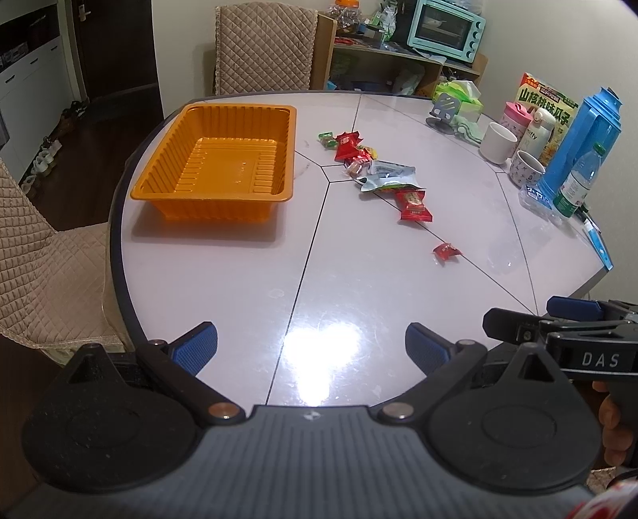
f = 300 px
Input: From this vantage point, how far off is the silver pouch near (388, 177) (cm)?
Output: 47.7 centimeters or so.
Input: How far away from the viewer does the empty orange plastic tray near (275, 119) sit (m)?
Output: The empty orange plastic tray near (275, 119) sits about 0.519 meters away.
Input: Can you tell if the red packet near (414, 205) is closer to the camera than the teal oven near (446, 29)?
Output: yes
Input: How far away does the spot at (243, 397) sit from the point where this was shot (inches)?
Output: 10.7 inches from the camera.
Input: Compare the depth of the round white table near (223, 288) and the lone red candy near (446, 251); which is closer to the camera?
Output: The round white table is the nearer one.
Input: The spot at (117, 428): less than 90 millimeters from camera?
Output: yes
